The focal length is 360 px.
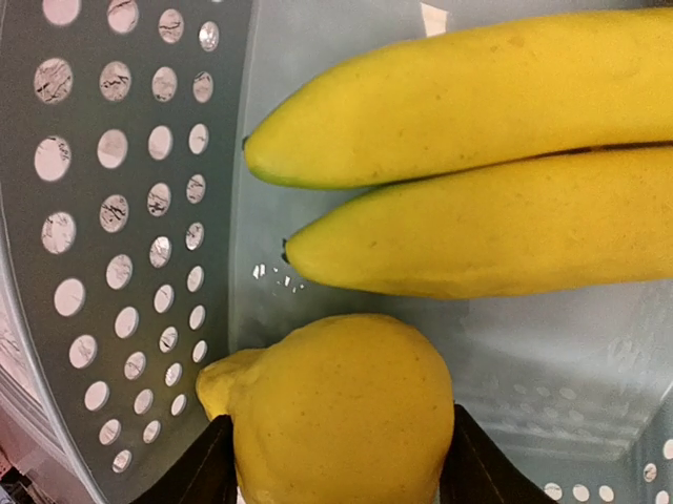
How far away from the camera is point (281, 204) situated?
0.116 meters

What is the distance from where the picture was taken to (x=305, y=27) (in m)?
0.096

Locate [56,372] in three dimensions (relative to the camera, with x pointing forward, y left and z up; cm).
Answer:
(6.0, 5.8, -2.6)

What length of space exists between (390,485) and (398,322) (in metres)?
0.040

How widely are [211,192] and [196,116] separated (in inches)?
0.96

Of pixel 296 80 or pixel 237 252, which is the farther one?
pixel 237 252

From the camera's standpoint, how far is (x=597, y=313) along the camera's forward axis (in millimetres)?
98

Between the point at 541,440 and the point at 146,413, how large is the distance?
150mm

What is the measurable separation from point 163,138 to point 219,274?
53 mm

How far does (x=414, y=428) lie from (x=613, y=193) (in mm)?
67

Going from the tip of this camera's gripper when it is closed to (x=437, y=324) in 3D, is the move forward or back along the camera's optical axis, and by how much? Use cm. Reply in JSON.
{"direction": "forward", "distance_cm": 2.2}

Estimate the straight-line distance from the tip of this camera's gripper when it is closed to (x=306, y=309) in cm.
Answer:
4.6

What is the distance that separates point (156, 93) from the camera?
72 mm

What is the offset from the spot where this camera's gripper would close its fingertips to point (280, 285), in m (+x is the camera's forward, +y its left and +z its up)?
(0.033, 0.018, 0.039)

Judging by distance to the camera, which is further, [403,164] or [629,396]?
[629,396]

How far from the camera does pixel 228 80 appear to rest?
96 millimetres

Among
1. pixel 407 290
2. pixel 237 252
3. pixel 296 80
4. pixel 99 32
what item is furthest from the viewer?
pixel 237 252

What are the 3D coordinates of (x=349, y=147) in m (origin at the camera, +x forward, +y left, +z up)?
(0.069, -0.004, 0.020)

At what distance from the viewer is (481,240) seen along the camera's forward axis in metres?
0.067

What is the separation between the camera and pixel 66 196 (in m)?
0.057

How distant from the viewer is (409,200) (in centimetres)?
7.2

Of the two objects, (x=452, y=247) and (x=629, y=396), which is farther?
(x=629, y=396)

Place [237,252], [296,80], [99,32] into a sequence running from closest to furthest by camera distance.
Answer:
[99,32] → [296,80] → [237,252]

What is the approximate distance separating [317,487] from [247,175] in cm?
9.3

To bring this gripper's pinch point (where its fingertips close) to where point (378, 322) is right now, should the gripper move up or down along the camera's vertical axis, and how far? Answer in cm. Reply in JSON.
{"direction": "up", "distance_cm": 3.4}

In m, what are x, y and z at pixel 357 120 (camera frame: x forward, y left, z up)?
(0.067, -0.006, 0.025)

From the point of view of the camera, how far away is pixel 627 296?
3.65 inches
